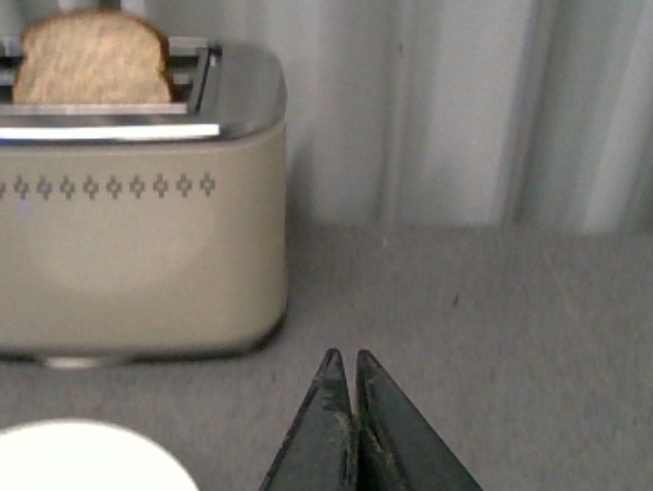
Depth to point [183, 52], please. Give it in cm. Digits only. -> 48.7
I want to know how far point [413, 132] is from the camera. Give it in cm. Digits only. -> 65.4
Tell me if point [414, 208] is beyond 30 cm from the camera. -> Yes
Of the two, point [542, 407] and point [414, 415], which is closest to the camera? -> point [414, 415]
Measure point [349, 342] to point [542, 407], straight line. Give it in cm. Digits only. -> 13.4
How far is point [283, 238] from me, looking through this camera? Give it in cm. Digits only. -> 48.0
